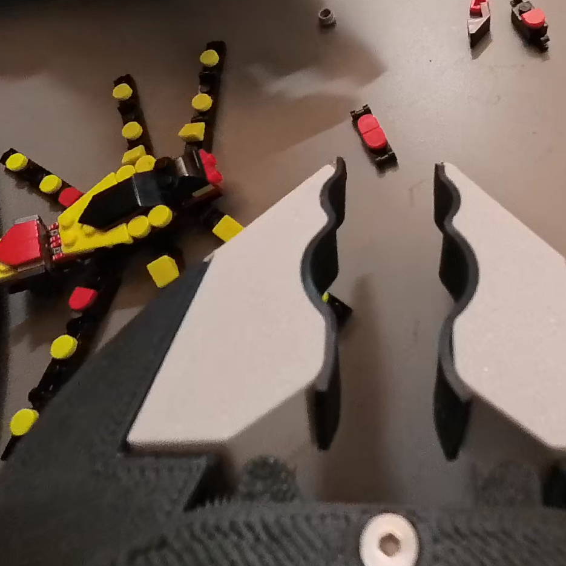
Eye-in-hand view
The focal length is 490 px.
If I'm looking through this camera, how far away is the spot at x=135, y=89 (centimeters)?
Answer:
roughly 23.4 cm
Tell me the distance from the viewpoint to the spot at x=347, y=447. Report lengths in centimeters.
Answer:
roughly 15.7 cm
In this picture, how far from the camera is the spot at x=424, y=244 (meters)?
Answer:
roughly 0.165 m
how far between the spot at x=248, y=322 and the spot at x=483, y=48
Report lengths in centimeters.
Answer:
roughly 16.3 cm
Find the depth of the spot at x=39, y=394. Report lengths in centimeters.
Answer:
roughly 19.1 cm
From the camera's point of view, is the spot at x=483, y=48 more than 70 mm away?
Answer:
yep
